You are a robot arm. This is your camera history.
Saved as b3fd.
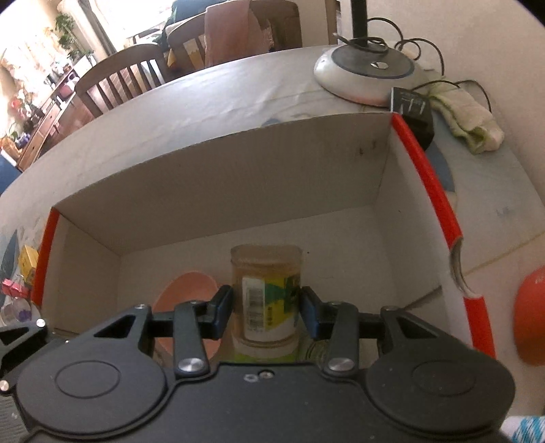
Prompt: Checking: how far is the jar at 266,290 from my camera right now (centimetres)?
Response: 11.3

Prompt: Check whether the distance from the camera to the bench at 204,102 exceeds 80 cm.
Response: No

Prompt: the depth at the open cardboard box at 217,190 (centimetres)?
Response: 17.7

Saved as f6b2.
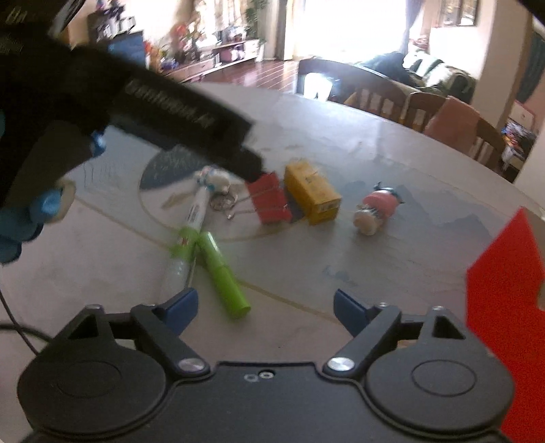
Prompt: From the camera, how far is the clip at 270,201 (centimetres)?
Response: 22.0

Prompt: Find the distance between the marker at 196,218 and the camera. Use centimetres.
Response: 23.2

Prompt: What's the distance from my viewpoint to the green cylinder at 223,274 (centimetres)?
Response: 19.4

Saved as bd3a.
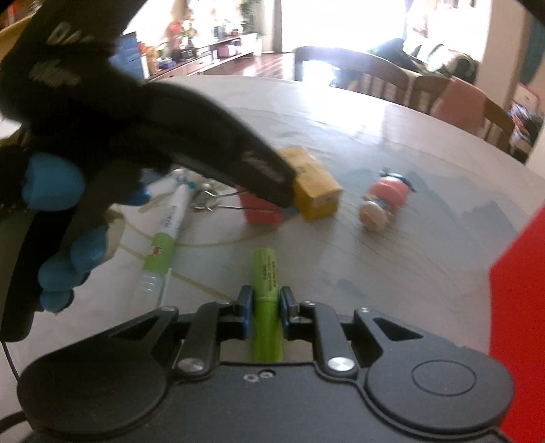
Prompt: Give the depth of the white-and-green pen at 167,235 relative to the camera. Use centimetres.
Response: 19.0

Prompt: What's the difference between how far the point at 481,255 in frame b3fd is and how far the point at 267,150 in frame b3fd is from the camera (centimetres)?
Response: 2.3

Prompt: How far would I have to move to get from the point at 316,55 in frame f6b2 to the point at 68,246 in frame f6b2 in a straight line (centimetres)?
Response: 337.2

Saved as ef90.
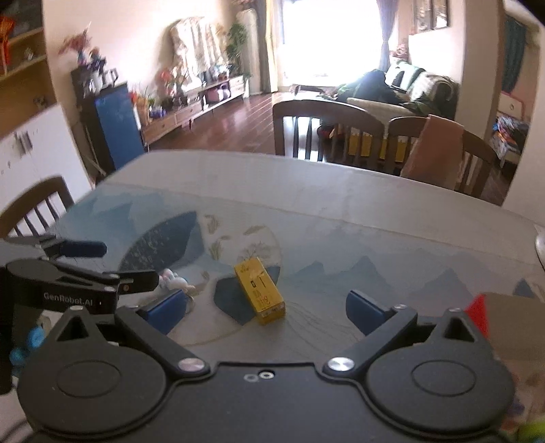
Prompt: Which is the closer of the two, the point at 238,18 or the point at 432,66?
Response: point at 432,66

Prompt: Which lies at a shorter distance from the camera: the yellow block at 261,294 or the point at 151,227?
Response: yellow block at 261,294

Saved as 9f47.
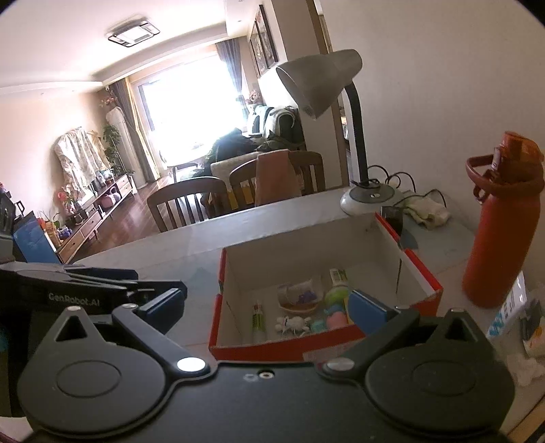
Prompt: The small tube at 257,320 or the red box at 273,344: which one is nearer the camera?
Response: red box

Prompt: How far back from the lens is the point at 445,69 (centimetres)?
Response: 38.8

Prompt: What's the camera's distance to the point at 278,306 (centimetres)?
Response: 41.7

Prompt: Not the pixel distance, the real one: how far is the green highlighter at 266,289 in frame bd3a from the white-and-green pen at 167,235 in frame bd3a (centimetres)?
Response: 10.3

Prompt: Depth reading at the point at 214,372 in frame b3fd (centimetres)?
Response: 5.4

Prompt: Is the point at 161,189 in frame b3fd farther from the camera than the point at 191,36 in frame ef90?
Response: No

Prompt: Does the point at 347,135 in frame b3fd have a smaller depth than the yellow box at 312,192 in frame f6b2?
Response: Yes

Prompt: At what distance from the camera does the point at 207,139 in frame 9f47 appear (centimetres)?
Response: 444.0

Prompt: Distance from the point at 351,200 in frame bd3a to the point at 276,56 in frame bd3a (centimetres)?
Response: 453.3

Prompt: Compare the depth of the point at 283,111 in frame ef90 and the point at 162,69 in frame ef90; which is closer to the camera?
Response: point at 283,111 in frame ef90

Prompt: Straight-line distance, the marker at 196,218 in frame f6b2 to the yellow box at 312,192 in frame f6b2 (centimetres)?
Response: 11.2

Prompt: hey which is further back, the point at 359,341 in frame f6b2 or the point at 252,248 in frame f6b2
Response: point at 252,248 in frame f6b2

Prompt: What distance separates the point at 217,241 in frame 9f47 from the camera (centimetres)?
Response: 65.6

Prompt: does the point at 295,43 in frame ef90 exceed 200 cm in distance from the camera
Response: Yes

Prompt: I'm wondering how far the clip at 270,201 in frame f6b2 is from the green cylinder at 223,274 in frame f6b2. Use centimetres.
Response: 7.5

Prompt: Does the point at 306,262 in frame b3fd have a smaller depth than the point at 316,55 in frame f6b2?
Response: Yes

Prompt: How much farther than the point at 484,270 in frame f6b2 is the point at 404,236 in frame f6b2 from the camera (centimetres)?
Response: 7.1

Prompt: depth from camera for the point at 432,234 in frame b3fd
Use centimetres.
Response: 10.8

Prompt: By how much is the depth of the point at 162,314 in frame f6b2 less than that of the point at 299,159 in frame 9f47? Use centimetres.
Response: 103.7

